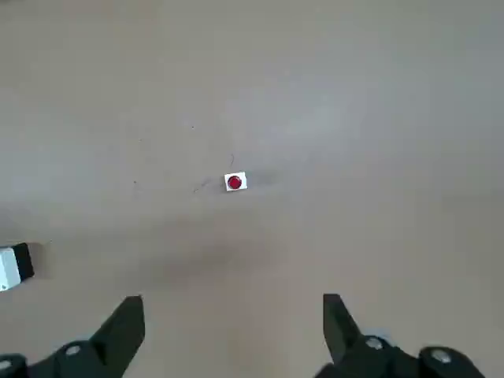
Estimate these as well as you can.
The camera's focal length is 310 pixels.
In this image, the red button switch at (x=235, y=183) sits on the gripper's left.
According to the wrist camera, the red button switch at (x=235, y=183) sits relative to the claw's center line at 0.025 m up.
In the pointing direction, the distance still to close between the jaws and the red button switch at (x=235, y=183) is 0.365 m.
